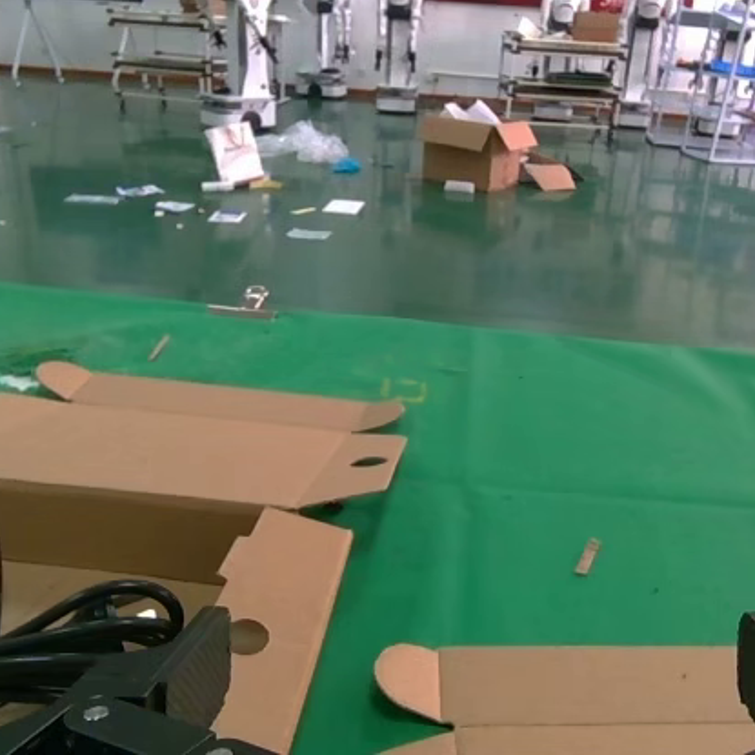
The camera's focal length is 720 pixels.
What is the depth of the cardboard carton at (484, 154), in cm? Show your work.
Real size ≈ 56.8 cm
Endpoints: (424, 149), (518, 157)
Size in the image = √((518 - 424)² + (157 - 149)²) = 94 px
Distance = focal length · real size / size in the image = 720 · 56.8 / 94 = 435.1 cm
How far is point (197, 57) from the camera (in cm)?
606.3
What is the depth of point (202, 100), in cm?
515.4
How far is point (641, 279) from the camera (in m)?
3.24
